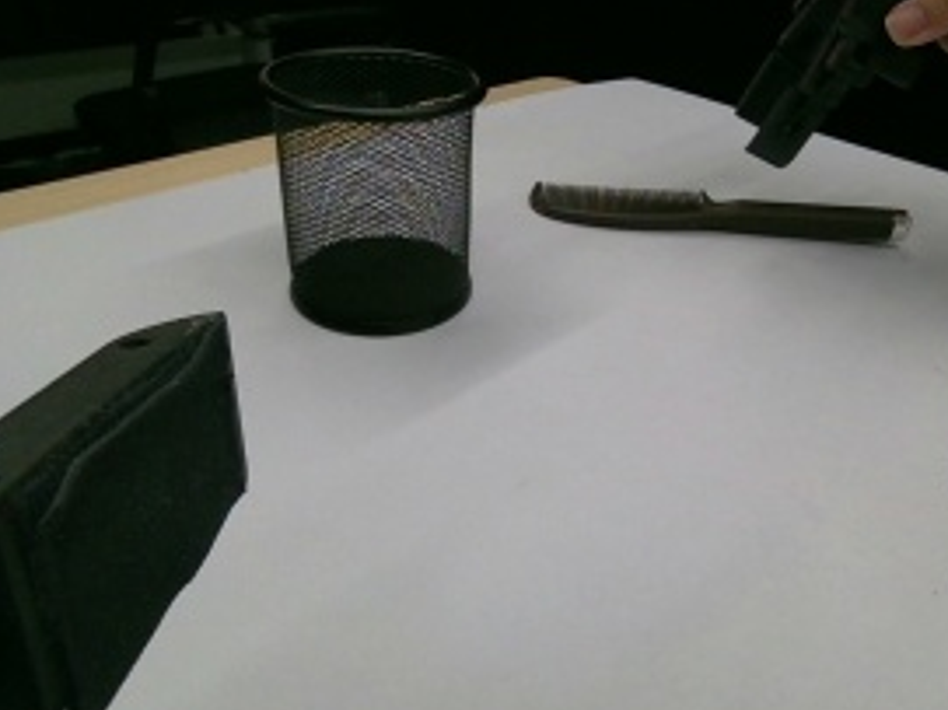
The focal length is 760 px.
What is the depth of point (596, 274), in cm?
38.9
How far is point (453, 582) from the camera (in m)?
0.225
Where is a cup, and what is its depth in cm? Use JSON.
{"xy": [376, 187], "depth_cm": 29.0}
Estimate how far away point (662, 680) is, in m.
0.204
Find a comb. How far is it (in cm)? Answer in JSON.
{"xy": [718, 215], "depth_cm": 43.6}
